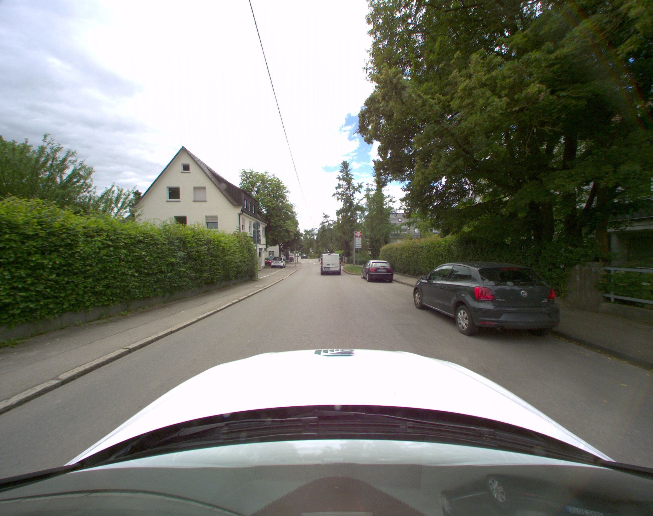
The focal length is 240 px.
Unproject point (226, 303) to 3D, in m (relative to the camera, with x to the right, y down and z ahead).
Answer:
(-3.66, 1.61, 8.57)

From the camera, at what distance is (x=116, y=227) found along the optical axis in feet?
20.9

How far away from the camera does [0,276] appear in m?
4.05

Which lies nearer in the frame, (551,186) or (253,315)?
(551,186)

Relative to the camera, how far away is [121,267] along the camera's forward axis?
6.29m

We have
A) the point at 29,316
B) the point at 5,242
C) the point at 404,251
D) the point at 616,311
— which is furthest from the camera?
the point at 404,251

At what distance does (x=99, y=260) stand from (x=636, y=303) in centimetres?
1241

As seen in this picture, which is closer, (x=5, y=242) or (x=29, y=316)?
(x=5, y=242)

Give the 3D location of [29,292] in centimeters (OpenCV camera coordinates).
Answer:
(-534, 64, 433)

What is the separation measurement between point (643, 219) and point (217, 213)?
89.6 ft

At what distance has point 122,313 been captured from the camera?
20.9ft

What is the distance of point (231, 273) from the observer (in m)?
12.9

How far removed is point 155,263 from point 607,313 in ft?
39.8

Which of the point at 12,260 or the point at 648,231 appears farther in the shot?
the point at 648,231

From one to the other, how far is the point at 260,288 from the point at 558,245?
11.7 meters

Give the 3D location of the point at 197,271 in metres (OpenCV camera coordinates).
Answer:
(-5.42, 0.60, 9.94)

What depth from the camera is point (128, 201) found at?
17.8 meters

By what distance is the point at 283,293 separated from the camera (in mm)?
10891

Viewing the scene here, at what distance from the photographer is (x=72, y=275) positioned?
5209 millimetres

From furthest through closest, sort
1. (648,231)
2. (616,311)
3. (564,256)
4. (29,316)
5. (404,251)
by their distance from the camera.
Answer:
(404,251), (648,231), (564,256), (616,311), (29,316)

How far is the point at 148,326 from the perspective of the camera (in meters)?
5.56

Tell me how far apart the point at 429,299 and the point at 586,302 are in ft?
12.8

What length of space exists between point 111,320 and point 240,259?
8618 mm
